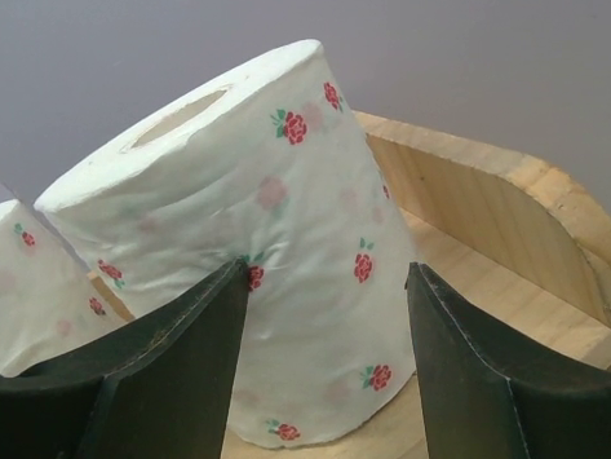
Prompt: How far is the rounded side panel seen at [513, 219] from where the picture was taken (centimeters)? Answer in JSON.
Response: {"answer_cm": 17.6}

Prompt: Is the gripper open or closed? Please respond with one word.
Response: Open

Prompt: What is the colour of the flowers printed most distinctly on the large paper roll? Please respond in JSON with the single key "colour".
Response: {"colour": "red"}

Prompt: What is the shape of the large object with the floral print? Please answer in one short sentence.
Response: The object is cylindrical.

